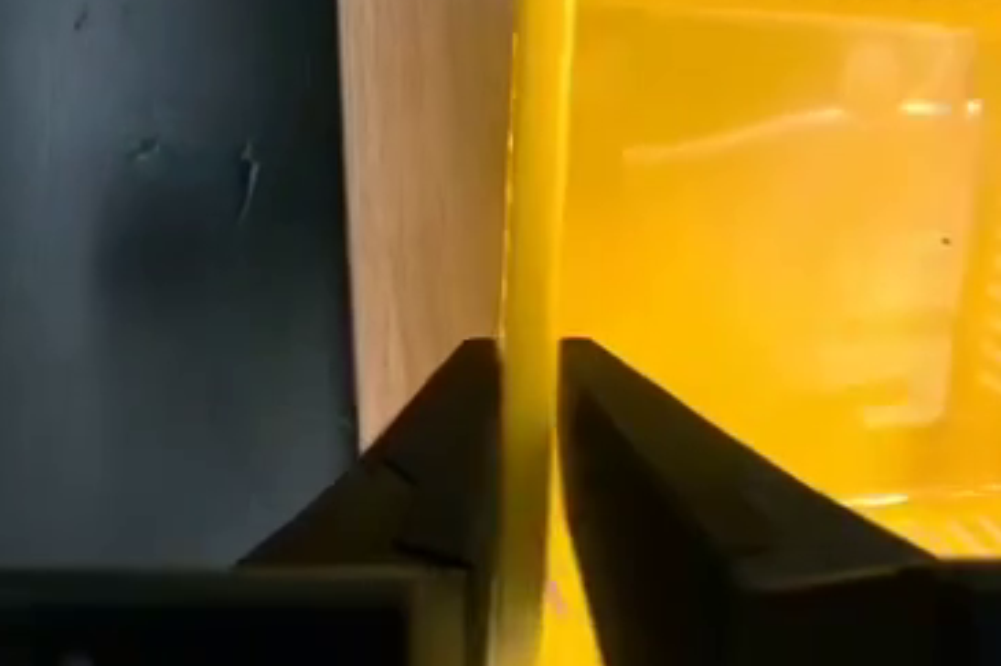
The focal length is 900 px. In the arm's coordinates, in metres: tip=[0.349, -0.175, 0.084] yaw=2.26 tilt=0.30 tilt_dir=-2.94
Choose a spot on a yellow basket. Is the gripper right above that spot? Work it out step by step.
Yellow basket: pixel (881, 185)
Going straight down, the gripper lands at: (461, 289)
Error right in the picture ~ 0.094 m
Error up in the picture ~ 0.023 m
Picture right, in the arm's axes = (cos(yaw), sin(yaw)) = (cos(2.26), sin(2.26)) = (-0.636, 0.772)
Picture up, in the arm's axes = (-sin(yaw), cos(yaw)) = (-0.772, -0.636)
Move = error right * picture right + error up * picture up = 0.094 * (-0.636, 0.772) + 0.023 * (-0.772, -0.636) = (-0.078, 0.058) m
Goal = tip + move = (0.349, -0.175) + (-0.078, 0.058) = (0.271, -0.117) m
Distance to move = sqrt((-0.078)**2 + 0.058**2) = 0.097 m
Lined up (within 0.02 m)? 0.097 >= 0.02, so no
